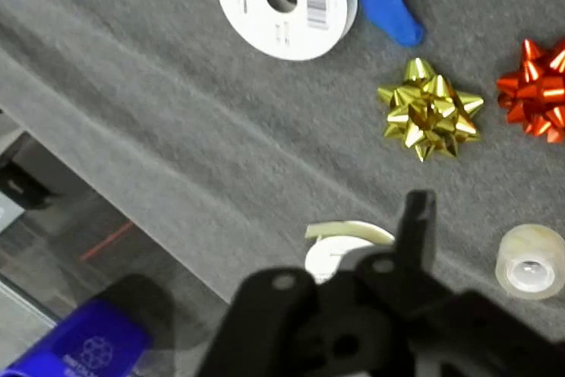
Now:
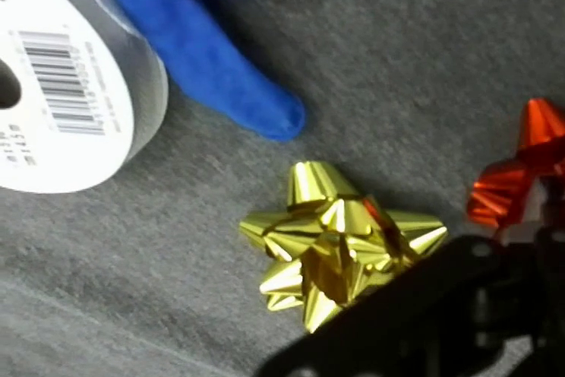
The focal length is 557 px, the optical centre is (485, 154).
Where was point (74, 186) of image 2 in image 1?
[303, 57]
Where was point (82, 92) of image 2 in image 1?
[325, 9]
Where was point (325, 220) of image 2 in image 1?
[424, 87]
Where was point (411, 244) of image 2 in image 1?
[465, 107]
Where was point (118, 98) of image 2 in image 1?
[341, 13]
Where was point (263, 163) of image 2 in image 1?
[392, 60]
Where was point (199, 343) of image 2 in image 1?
[331, 167]
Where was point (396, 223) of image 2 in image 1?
[458, 96]
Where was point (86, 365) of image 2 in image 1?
[256, 180]
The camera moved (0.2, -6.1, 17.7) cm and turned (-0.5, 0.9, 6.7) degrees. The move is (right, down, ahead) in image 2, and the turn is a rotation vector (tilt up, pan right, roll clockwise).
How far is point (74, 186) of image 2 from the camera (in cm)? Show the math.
In image 1: (303, 57)
Lens distortion: small
Without the rotation = (303, 57) rotated by (0.5, -0.9, -6.7) degrees = (283, 74)
Shift in x = 283 - 74 = 209 px
Pixels from centre = 283 - 485 = -202 px
Depth = (focal length · move right - pixels from centre · move ahead) / shift = (557 · 0.2 - (-202) · 17.7) / 209 = (111.4 - (-3575.4)) / 209 = 3686.8 / 209 = 17.6 cm
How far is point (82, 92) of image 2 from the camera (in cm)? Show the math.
In image 1: (325, 9)
Lens distortion: small
Without the rotation = (325, 9) rotated by (0.5, -0.9, -6.7) degrees = (299, 23)
Shift in x = 299 - 82 = 217 px
Pixels from centre = 299 - 485 = -186 px
Depth = (focal length · move right - pixels from centre · move ahead) / shift = (557 · 0.2 - (-186) · 17.7) / 217 = (111.4 - (-3292.2)) / 217 = 3403.6 / 217 = 15.7 cm
